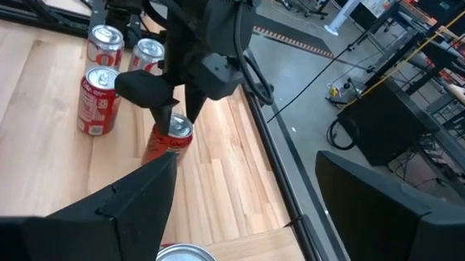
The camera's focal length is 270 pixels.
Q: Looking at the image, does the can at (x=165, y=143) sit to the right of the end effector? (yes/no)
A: no
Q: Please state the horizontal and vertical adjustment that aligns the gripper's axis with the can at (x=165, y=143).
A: left 9.9 cm, then down 12.2 cm
